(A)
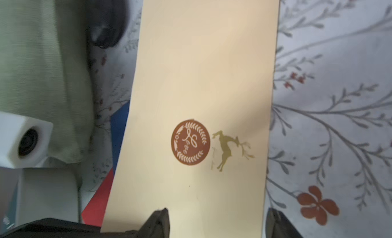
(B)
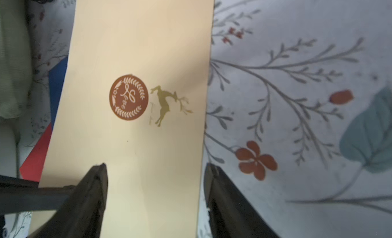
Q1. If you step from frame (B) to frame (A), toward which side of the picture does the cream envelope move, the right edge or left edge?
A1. right edge

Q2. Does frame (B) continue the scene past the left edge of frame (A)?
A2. no

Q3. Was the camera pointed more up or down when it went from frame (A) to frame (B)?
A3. down

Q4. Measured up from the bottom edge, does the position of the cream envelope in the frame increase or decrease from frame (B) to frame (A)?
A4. decrease

